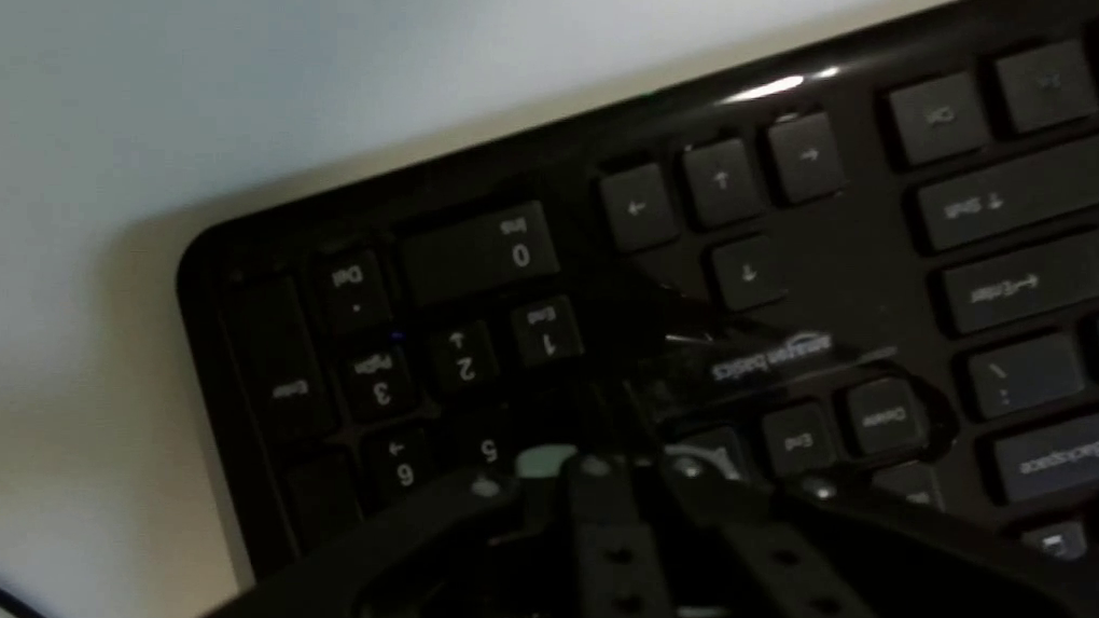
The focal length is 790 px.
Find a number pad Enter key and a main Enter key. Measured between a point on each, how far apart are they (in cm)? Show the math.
Number pad Enter key: at (283, 359), depth ≈ 17.4 cm
Main Enter key: at (1032, 283), depth ≈ 17.0 cm
Difference in the image plane ≈ 16.3 cm
Depth difference = 17.4 - 17.0 = 0.4 cm
Total distance = sqrt(difference in the image plane^2 + depth difference^2) = sqrt(16.3^2 + 0.4^2) = 16.3 cm
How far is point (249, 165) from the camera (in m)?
0.189
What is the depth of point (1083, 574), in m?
0.101
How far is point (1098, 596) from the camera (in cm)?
9.6
